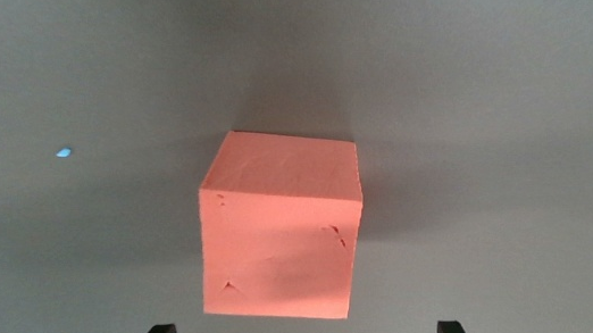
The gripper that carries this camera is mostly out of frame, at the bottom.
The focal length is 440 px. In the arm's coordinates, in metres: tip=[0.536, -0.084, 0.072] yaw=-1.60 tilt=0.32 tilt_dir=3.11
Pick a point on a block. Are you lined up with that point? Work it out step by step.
Block: at (280, 225)
Spot straight below the gripper: (311, 277)
Offset right in the image ≈ -0.012 m
Offset up in the image ≈ 0.026 m
Image right, in the arm's axes = (cos(yaw), sin(yaw)) = (cos(-1.60), sin(-1.60)) = (-0.029, -1.000)
Image up, in the arm's axes = (-sin(yaw), cos(yaw)) = (1.000, -0.029)
Move = offset right × image right + offset up × image up = -0.012 × (-0.029, -1.000) + 0.026 × (1.000, -0.029) = (0.026, 0.011) m
Goal = tip + move = (0.536, -0.084) + (0.026, 0.011) = (0.562, -0.073) m
Distance to move = √(0.026² + 0.011²) = 0.028 m
Lined up (within 0.02 m)? 0.028 ≥ 0.02, so no
